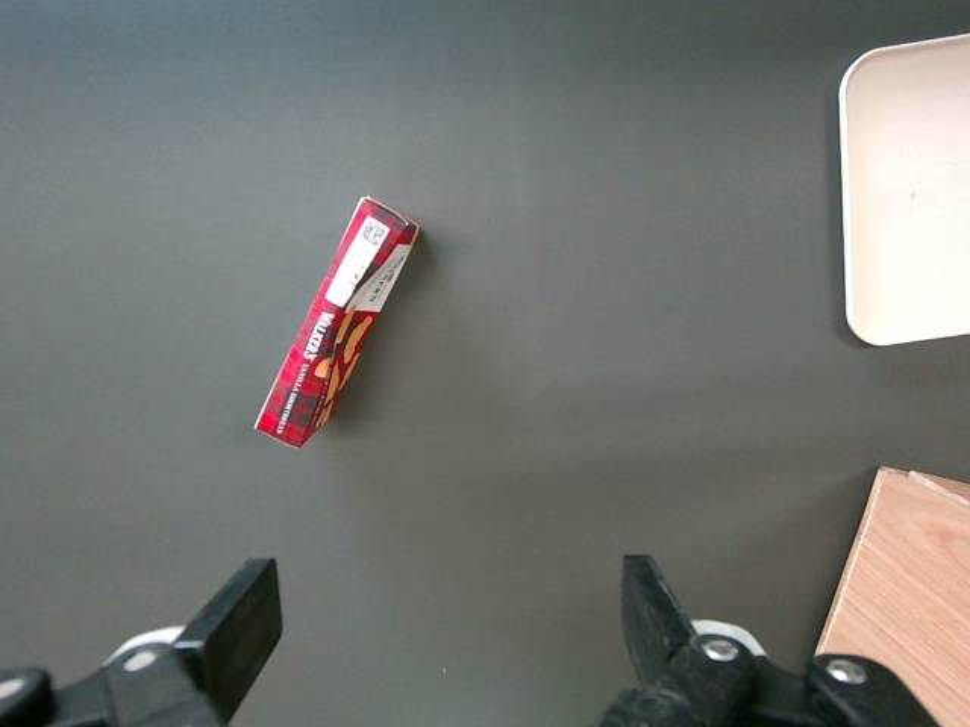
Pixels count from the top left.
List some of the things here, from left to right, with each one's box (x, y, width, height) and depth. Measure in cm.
red cookie box: [255, 197, 165, 250]; 44.0 cm
white plastic tray: [840, 35, 130, 310]; 52.2 cm

